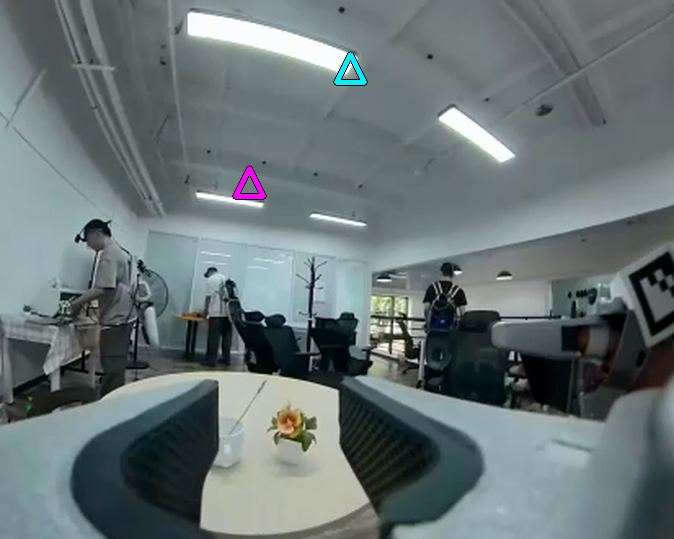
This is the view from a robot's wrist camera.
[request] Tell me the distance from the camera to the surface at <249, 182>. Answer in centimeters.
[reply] 478 cm
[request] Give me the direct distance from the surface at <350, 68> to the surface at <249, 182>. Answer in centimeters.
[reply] 381 cm
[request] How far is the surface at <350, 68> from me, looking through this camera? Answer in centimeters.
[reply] 155 cm
